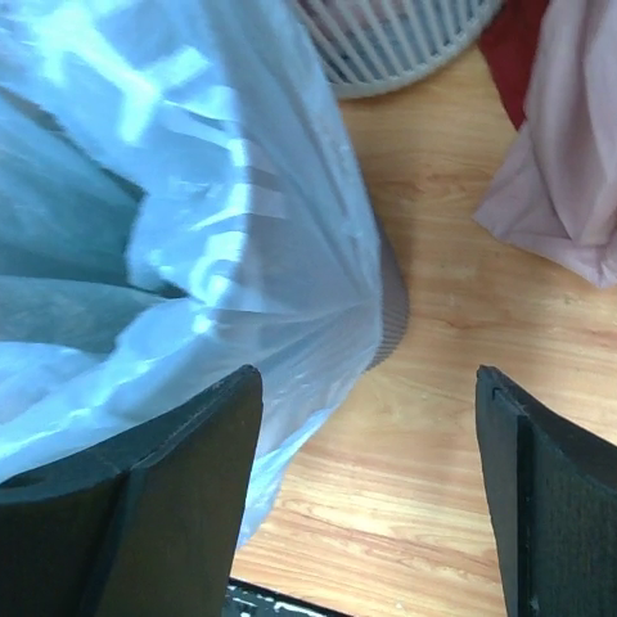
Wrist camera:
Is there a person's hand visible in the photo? No, there isn't a hand anywhere in view.
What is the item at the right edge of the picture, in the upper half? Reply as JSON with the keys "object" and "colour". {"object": "piece of fabric", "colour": "pale pink"}
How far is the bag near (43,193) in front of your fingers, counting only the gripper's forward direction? That'd be 17.2 centimetres.
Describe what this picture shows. Two dark gripper fingers reach over a light wood-grain surface, with a pale blue plastic bag lining a bin on the left, a slatted light-grey basket at the top, and pink and dark red fabric at the upper right.
